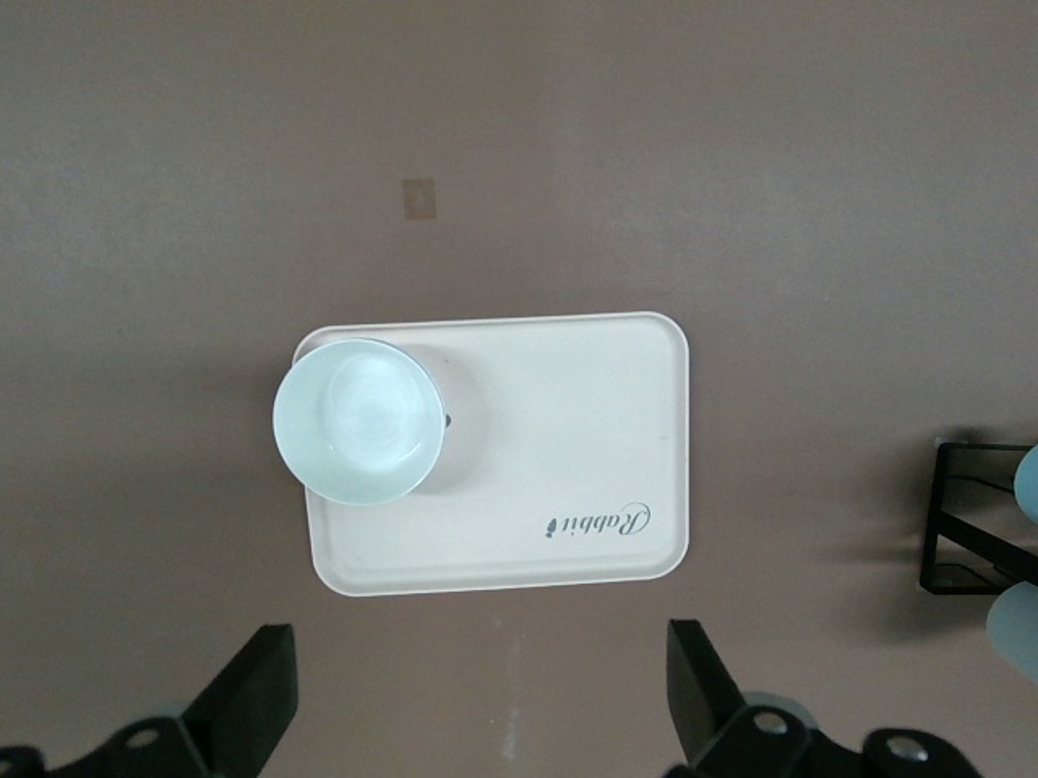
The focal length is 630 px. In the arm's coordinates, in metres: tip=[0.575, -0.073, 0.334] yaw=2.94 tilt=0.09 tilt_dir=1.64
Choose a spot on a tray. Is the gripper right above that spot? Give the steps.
Tray: at (552, 543)
Spot straight below the gripper: (500, 398)
Error right in the picture ≈ 0.039 m
Error up in the picture ≈ -0.123 m
Picture right, in the arm's axes = (cos(yaw), sin(yaw)) = (cos(2.94), sin(2.94)) = (-0.980, 0.200)
Picture up, in the arm's axes = (-sin(yaw), cos(yaw)) = (-0.200, -0.980)
Move = error right × picture right + error up × picture up = 0.039 × (-0.980, 0.200) + (-0.123) × (-0.200, -0.980) = (-0.014, 0.128) m
Goal = tip + move = (0.575, -0.073) + (-0.014, 0.128) = (0.561, 0.055) m
Distance to move = √((-0.014)² + 0.128²) = 0.129 m
Lined up (within 0.02 m)? 0.129 ≥ 0.02, so no
